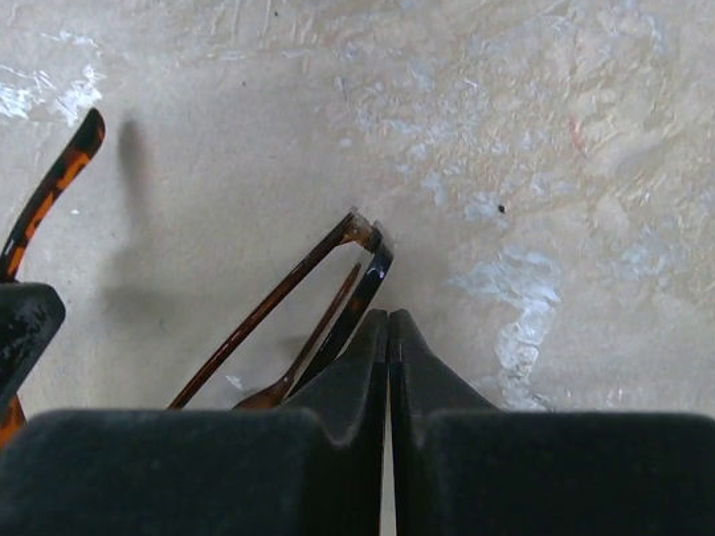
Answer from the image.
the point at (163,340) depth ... 16.1 centimeters
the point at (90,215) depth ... 15.8 centimeters
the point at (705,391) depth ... 14.5 centimeters
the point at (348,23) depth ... 14.3 centimeters
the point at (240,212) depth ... 15.3 centimeters
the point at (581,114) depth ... 13.9 centimeters
